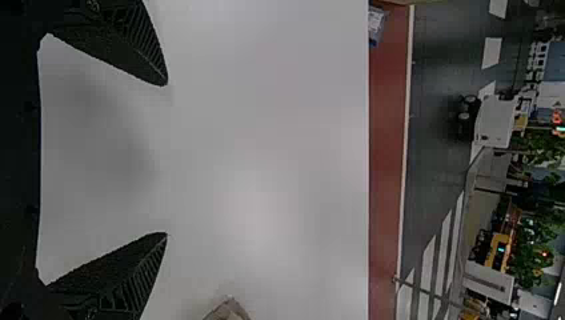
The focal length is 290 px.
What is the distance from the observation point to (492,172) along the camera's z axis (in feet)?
23.794

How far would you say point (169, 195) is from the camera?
8.74 inches

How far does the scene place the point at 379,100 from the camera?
2286mm

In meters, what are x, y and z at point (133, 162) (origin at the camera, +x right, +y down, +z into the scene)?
(-0.102, 0.002, 0.198)

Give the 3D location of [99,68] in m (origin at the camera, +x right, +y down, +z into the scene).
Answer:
(-0.111, -0.055, 0.174)

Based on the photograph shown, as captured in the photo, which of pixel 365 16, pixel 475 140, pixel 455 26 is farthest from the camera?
pixel 475 140

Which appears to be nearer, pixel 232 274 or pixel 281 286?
pixel 232 274

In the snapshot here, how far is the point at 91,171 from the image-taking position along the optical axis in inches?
7.06

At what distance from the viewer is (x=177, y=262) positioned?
23.6 cm

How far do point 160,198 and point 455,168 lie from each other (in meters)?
5.207

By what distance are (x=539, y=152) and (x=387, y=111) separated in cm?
669.5

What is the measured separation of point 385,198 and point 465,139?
271.8 centimetres

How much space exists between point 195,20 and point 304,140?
17.2cm

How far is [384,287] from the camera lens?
3022mm

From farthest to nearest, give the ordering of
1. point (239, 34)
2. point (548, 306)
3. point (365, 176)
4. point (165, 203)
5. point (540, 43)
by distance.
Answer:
point (540, 43) > point (548, 306) > point (365, 176) > point (239, 34) > point (165, 203)

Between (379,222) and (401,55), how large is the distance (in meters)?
1.487

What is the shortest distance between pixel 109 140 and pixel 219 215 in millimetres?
112

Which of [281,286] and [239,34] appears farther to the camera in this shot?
[281,286]

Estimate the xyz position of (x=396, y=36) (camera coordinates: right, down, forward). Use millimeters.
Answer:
(934, -1003, 2356)

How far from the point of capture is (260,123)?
28.1 cm

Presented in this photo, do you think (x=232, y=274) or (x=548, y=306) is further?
(x=548, y=306)

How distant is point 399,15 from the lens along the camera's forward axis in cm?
233.8

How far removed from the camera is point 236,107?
25.6cm
